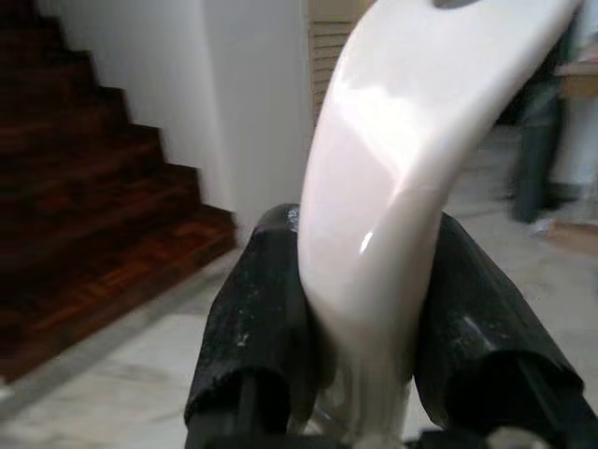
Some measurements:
Between the spot at pixel (291, 279) and the spot at pixel (143, 435), which is at greater depth?
spot at pixel (143, 435)
Between the spot at pixel (216, 419) and the spot at pixel (359, 370), which is at greater depth?
spot at pixel (216, 419)
Compute the depth of the spot at pixel (319, 318) in camera coordinates. In m, please. Roughly is fine. Leave out the unit.
0.06
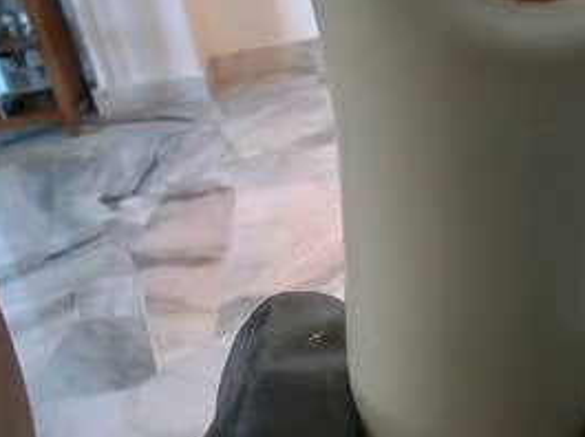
Compute the depth of the spot at pixel (307, 391) in camera coordinates. In m, please. Roughly is fine. Leave out the unit.
0.07
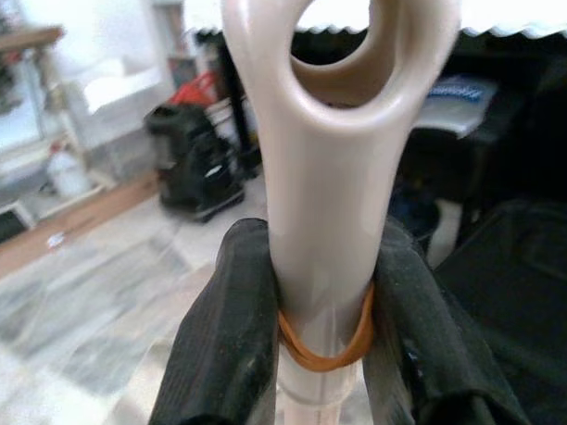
Compute the depth of the spot at pixel (337, 390) in camera coordinates. In m, please. Roughly is fine. Leave out the unit.
0.10
